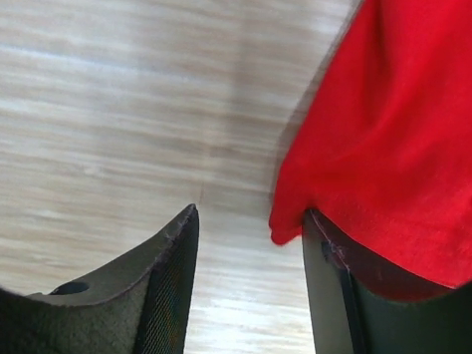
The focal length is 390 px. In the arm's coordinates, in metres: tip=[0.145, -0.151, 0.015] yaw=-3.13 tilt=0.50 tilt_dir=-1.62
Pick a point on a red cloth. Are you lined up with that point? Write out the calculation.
Red cloth: pixel (434, 147)
Spot straight below the gripper: (252, 209)
Offset right in the image: about 0.064 m
Offset up in the image: about 0.029 m
Image right, in the arm's axes = (cos(yaw), sin(yaw)) = (cos(-3.13), sin(-3.13)) = (-1.000, -0.012)
Image up, in the arm's axes = (-sin(yaw), cos(yaw)) = (0.012, -1.000)
Move = offset right * image right + offset up * image up = 0.064 * (-1.000, -0.012) + 0.029 * (0.012, -1.000) = (-0.064, -0.030) m
New position = tip + move = (0.145, -0.151) + (-0.064, -0.030) = (0.081, -0.181) m
Length of the move = sqrt((-0.064)^2 + (-0.030)^2) = 0.071 m
Lined up (within 0.02 m)? 0.071 >= 0.02, so no
